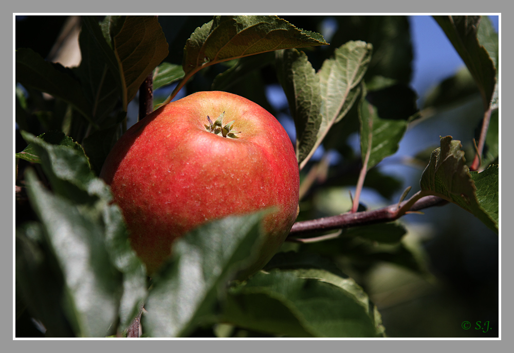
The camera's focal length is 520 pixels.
Length of the apple calyx near <220, 128> (longest side) (millimetres)?
14mm
So how far is the apple calyx near <220, 128> from the apple near <203, 172>?
1: 30mm 2: 5mm 3: 16mm 4: 9mm
1
What's the actual width across the apple near <203, 172>?
1: 70mm 2: 40mm 3: 210mm 4: 121mm
1
